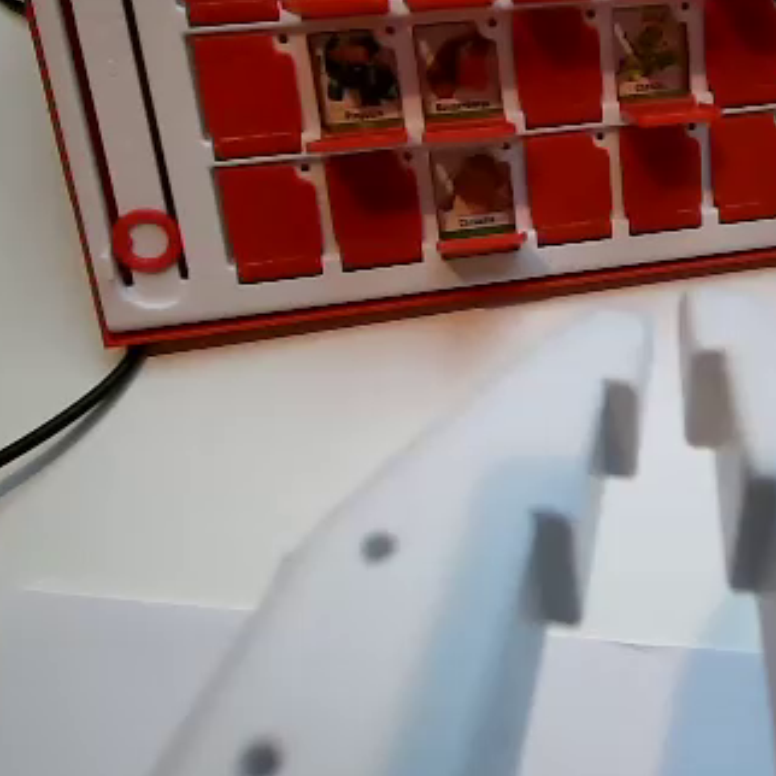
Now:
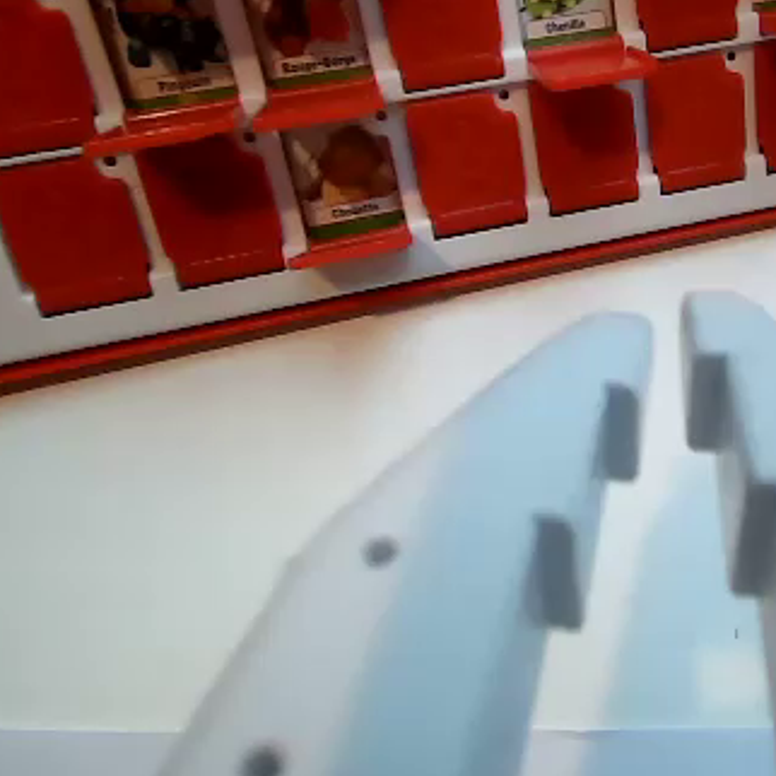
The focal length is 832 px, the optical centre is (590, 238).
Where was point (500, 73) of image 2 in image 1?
[598, 119]
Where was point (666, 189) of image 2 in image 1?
[723, 219]
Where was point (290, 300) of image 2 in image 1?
[424, 287]
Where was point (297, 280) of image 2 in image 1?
[431, 271]
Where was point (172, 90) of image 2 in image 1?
[354, 118]
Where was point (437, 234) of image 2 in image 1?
[540, 243]
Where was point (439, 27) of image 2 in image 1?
[556, 81]
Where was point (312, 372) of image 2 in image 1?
[433, 348]
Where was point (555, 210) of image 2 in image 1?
[634, 231]
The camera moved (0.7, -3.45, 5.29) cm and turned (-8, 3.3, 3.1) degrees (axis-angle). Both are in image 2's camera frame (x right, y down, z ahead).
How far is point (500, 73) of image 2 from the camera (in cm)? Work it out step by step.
Same point in image 1: (598, 119)
Lens distortion: small
Without the rotation = (598, 119) rotated by (8, -3.3, -3.1) degrees = (540, -2)
Shift in y = -2 − 73 = -75 px
Pixels from centre = -2 − 238 = -240 px
Depth = (focal length × move down − pixels from centre × move ahead) / shift = (832 × (-3.45) − (-240) × 5.29) / (-75) = (-2870.4 − (-1269.6)) / (-75) = -1600.8 / (-75) = 21.3 cm
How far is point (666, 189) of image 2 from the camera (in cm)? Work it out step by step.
Same point in image 1: (723, 219)
Lens distortion: small
Without the rotation = (723, 219) rotated by (8, -3.3, -3.1) degrees = (671, 96)
Shift in y = 96 − 189 = -93 px
Pixels from centre = 96 − 238 = -142 px
Depth = (focal length × move down − pixels from centre × move ahead) / shift = (832 × (-3.45) − (-142) × 5.29) / (-93) = (-2870.4 − (-751.18)) / (-93) = -2119.22 / (-93) = 22.8 cm
